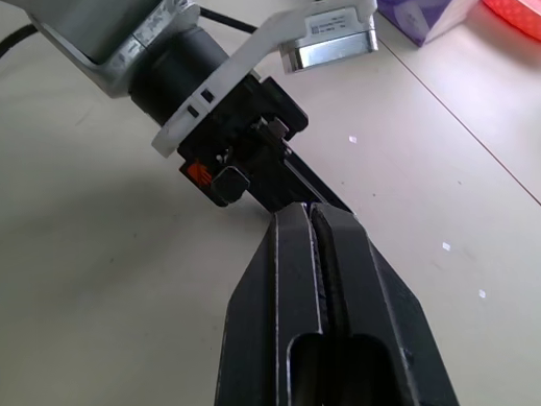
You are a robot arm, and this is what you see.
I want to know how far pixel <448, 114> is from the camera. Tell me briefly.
The camera is 12.8 in from pixel <448, 114>.
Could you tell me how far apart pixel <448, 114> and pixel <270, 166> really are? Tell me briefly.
I get 8.5 in.
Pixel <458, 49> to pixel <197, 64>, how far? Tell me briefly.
approx 12.5 in
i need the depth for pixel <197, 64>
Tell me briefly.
Close to 6.3 in.
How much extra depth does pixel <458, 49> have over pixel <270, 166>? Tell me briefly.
Around 8.3 in, I think.
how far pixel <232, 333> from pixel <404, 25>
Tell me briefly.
Approximately 14.6 in.
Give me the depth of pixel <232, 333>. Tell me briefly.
Maybe 2.5 in.
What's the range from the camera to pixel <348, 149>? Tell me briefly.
About 10.5 in from the camera.
